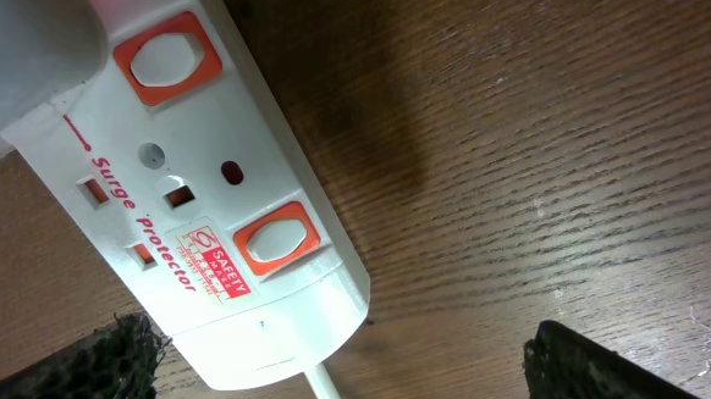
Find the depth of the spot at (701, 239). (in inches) Its depth is about 5.2 inches.
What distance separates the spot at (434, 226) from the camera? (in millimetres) Estimated at 135 millimetres.
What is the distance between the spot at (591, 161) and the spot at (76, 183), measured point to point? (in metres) Straight line: 0.152 metres.
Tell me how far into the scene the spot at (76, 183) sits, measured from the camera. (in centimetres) Maybe 10.7 centimetres.
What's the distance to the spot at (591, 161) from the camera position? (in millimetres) About 123 millimetres.
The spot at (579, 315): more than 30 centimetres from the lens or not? no
